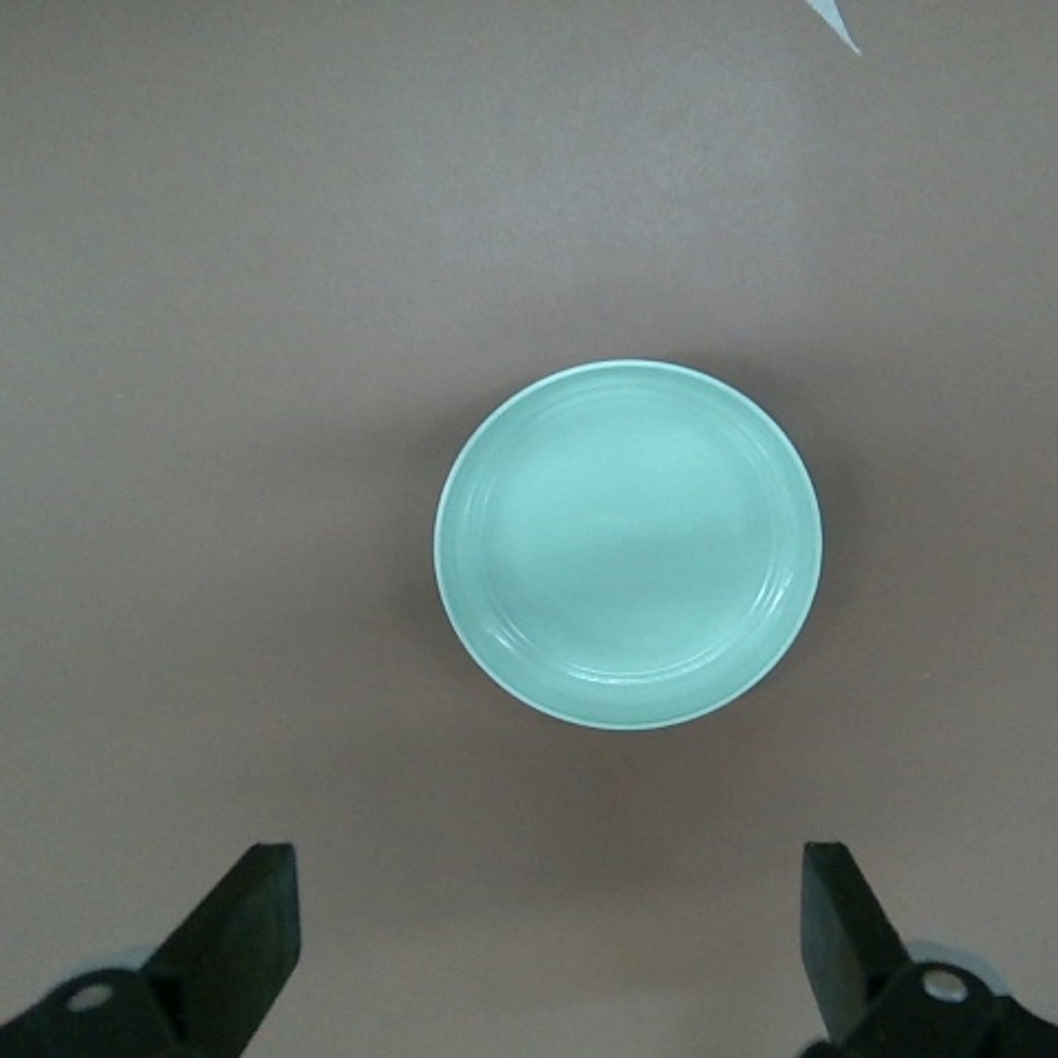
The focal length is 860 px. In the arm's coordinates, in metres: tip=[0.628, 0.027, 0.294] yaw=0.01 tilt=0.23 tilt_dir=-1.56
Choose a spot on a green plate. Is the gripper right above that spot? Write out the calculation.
Green plate: pixel (627, 538)
Spot straight below the gripper: (585, 480)
Gap right in the image ~ 0.021 m
Gap up in the image ~ -0.031 m
Image right, in the arm's axes = (cos(yaw), sin(yaw)) = (cos(0.01), sin(0.01)) = (1.000, 0.010)
Image up, in the arm's axes = (-sin(yaw), cos(yaw)) = (-0.010, 1.000)
Move = gap right * image right + gap up * image up = 0.021 * (1.000, 0.010) + (-0.031) * (-0.010, 1.000) = (0.021, -0.031) m
New position = tip + move = (0.628, 0.027) + (0.021, -0.031) = (0.649, -0.004) m
Length of the move = sqrt(0.021**2 + (-0.031)**2) = 0.037 m
Lined up (within 0.02 m)? 0.037 >= 0.02, so no
